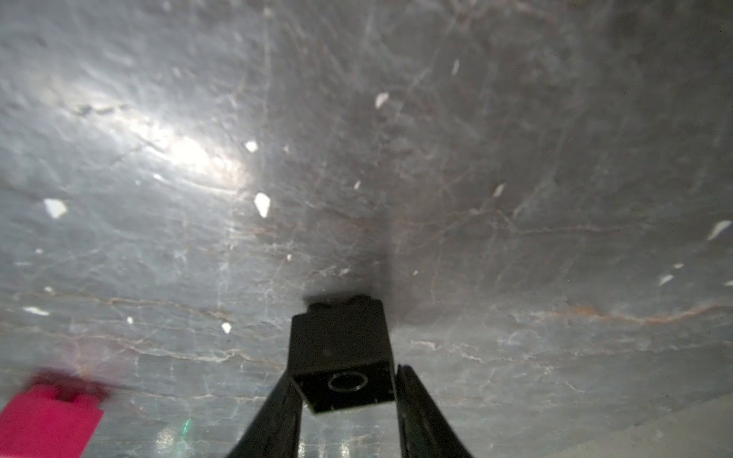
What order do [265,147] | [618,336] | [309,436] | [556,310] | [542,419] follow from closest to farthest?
[265,147] < [556,310] < [618,336] < [309,436] < [542,419]

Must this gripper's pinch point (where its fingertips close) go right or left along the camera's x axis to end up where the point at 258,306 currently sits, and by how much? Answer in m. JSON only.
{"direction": "left", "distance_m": 0.035}

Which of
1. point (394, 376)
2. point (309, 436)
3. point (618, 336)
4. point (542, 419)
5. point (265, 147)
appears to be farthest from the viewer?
point (542, 419)

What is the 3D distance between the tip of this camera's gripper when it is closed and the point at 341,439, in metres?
0.143

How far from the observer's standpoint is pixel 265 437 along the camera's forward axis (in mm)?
62

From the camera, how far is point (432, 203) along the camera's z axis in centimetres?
7.4

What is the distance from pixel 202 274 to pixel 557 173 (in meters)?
0.109

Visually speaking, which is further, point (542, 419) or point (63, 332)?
point (542, 419)

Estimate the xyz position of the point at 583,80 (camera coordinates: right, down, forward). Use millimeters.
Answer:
(52, -31, 57)

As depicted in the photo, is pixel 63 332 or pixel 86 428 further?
pixel 86 428

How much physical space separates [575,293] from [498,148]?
8.2 centimetres

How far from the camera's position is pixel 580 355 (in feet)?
0.470

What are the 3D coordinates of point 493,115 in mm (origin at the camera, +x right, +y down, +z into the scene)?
(33, -25, 60)

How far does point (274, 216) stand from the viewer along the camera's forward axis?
0.072 meters

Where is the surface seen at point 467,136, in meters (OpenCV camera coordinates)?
(0.028, -0.021, 0.063)

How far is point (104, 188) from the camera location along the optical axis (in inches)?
2.47

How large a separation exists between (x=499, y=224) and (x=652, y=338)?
0.139 m

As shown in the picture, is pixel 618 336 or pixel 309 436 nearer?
pixel 618 336

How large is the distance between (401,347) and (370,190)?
0.082m

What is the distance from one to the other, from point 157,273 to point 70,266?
0.023 metres

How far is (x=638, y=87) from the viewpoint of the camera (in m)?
0.059

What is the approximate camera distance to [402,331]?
11.3 centimetres

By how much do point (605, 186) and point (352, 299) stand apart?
85 mm

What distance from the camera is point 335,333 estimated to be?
8.5 cm

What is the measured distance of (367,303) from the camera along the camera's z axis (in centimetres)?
9.2

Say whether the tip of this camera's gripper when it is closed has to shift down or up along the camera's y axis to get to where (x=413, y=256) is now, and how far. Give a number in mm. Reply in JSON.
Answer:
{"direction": "up", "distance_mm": 42}

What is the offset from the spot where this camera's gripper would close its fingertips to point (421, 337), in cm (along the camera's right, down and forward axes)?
(3.1, -0.4, 2.3)
